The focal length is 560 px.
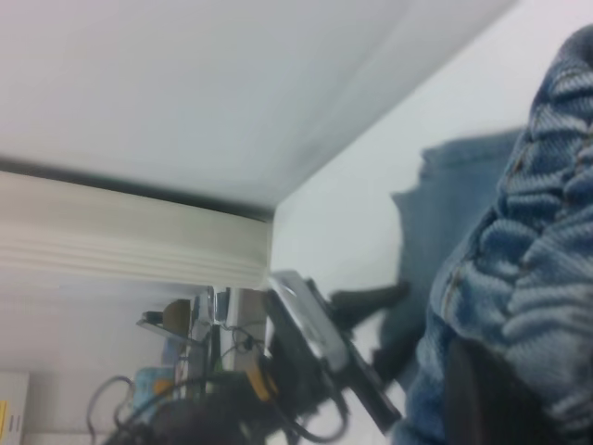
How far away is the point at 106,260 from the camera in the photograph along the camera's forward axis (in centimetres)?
98.6

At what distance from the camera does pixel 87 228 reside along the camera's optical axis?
3.209 ft

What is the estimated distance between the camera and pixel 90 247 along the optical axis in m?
0.978

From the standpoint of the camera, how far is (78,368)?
89.85 inches

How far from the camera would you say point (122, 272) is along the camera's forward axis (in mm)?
994

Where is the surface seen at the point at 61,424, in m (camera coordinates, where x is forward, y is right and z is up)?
(2.257, -0.914, -0.776)

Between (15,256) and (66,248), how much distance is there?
0.079 meters

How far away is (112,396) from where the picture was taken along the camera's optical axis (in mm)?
2316

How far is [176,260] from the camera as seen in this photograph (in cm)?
102.1

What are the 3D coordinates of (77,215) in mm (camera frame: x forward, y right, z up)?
(974, -368, 23)

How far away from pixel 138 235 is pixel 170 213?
68mm

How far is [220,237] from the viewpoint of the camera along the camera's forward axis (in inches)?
41.09

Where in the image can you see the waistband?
(532,250)
